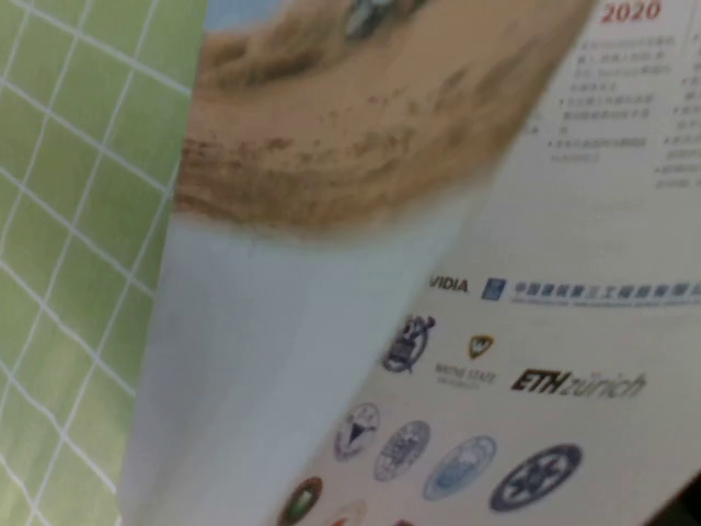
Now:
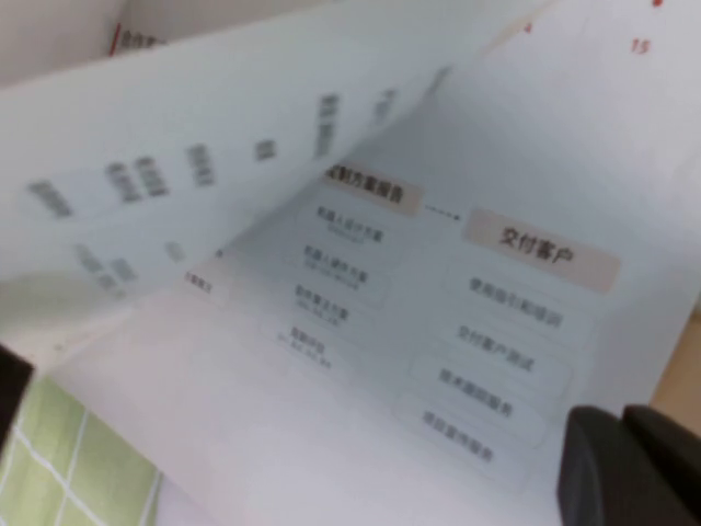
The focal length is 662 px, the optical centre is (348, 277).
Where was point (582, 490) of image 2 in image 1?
on the gripper
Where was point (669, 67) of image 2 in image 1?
out of view
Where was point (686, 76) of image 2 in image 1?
out of view
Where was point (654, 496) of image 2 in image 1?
on the gripper
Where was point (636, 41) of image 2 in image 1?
out of view
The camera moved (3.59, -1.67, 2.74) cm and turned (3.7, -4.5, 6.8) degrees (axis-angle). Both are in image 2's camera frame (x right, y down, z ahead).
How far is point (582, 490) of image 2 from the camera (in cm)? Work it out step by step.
In image 1: it moves with the camera, so can't triangulate
Depth ≈ 10.4 cm
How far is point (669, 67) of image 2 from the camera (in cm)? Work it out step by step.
In image 1: out of view, so can't triangulate
Depth ≈ 13.1 cm
